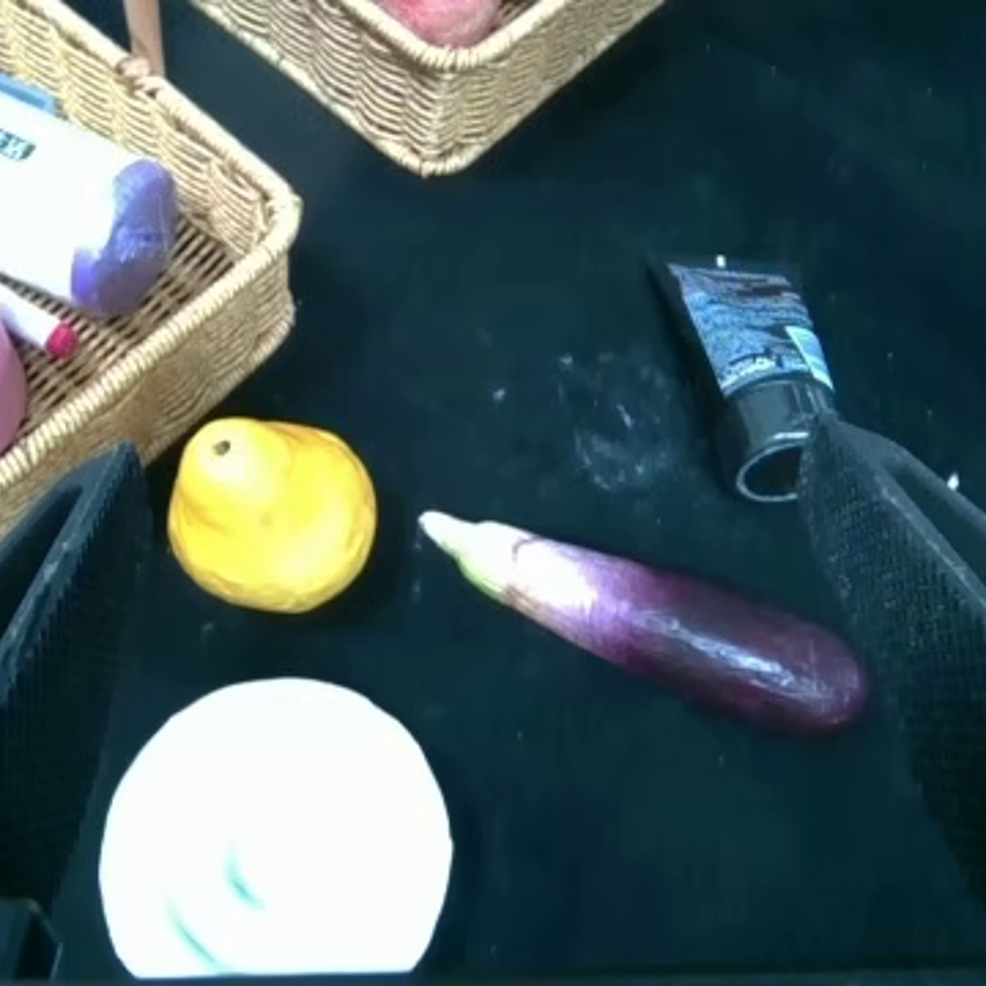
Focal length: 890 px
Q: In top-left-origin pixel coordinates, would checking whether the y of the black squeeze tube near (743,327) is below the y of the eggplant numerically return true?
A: Yes
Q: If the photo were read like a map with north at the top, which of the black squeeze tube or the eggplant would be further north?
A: The black squeeze tube
